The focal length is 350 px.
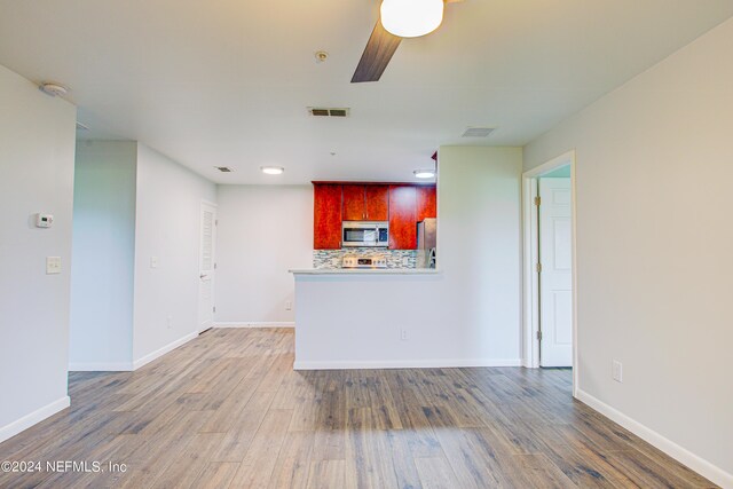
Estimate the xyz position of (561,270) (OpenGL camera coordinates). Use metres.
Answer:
(2.13, -0.29, -3.76)

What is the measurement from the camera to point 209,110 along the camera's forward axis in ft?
9.39

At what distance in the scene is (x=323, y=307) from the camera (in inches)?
146

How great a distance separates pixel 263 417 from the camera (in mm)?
2578

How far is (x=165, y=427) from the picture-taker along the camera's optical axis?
243cm

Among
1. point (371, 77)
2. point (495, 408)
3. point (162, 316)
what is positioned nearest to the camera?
point (371, 77)

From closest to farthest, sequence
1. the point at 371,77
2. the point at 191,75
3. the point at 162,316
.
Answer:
1. the point at 371,77
2. the point at 191,75
3. the point at 162,316

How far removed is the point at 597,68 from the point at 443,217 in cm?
188

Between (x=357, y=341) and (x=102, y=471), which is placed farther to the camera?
(x=357, y=341)

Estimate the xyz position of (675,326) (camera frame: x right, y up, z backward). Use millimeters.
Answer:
(1854, -495, -2072)

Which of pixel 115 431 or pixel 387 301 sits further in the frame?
pixel 387 301

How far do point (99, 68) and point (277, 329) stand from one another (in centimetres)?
435

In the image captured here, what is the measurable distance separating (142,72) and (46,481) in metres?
2.45

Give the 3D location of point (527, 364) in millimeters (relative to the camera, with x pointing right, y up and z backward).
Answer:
(1742, -1302, -3736)

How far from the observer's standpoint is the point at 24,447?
2.16 metres

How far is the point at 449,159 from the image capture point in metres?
3.82

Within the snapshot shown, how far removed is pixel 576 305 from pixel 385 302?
5.86 feet

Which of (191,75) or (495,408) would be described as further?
(495,408)

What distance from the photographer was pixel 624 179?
2457mm

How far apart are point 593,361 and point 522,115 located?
211cm

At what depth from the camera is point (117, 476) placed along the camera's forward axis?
1884 millimetres

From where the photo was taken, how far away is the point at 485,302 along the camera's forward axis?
379cm

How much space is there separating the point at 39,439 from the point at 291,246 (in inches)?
156
